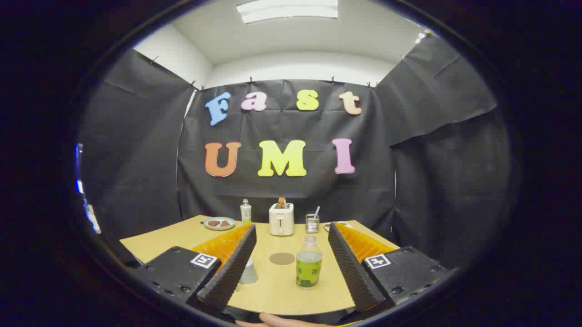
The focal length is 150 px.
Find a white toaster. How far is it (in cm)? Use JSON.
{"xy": [281, 219], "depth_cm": 69.4}
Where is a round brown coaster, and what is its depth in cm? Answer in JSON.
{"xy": [281, 258], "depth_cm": 45.8}
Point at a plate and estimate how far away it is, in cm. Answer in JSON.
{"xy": [218, 222], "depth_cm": 75.5}
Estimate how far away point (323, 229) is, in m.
0.80
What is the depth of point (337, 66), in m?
1.22
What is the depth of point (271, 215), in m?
0.71
